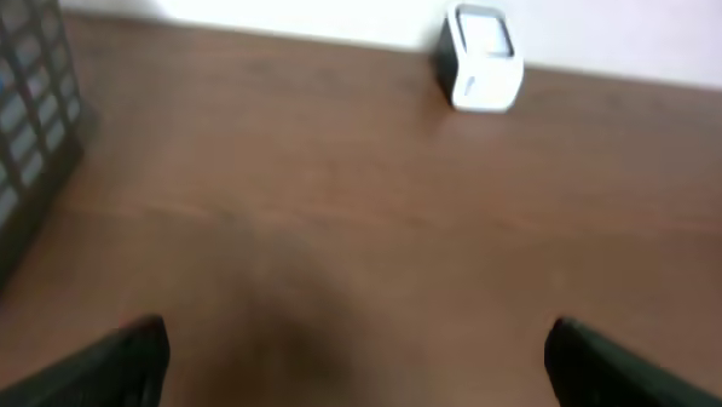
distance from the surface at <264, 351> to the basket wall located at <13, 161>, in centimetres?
19.9 centimetres.
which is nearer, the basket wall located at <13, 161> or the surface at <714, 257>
The basket wall located at <13, 161>.
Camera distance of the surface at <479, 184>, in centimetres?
41.4 centimetres.
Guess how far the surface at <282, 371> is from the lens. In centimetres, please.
25.4 centimetres.
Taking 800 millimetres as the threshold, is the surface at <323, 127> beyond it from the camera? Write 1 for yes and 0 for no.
0
